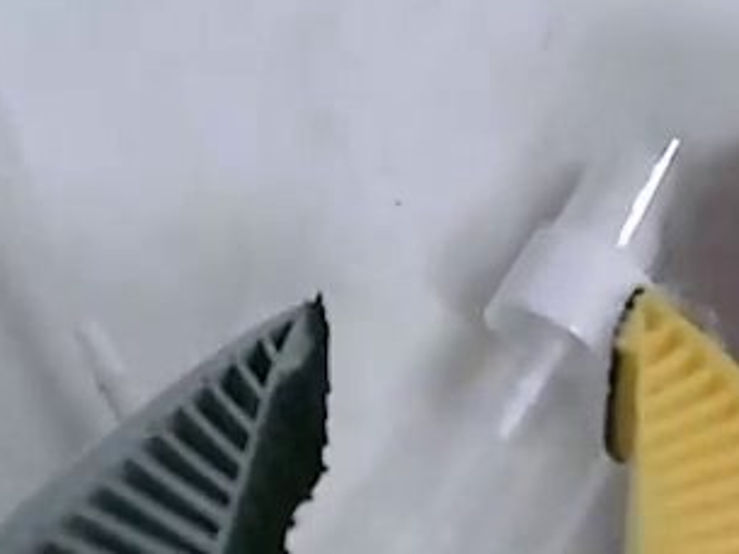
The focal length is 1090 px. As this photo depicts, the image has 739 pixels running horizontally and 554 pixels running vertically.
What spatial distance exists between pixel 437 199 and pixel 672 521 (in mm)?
108

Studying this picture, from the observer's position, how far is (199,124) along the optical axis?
0.204 m

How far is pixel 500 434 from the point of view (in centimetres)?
18.8

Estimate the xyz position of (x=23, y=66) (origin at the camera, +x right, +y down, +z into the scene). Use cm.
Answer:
(-6.5, -4.0, 20.5)

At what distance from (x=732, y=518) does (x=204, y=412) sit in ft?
0.172

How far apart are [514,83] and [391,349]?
0.196 feet

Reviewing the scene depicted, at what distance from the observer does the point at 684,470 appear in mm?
107

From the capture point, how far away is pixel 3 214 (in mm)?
195

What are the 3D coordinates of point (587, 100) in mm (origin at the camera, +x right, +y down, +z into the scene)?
(43, -35, 212)

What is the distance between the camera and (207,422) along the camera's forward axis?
0.371ft

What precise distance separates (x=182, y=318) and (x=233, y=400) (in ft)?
0.248

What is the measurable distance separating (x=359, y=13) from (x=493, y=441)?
0.088m

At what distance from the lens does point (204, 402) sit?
0.379ft

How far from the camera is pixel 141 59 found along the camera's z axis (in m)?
0.208

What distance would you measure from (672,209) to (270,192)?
7.6 cm

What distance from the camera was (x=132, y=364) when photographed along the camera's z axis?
0.188m

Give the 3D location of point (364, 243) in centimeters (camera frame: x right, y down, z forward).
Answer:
(-0.1, -0.6, 19.8)

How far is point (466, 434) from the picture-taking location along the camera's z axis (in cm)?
18.8
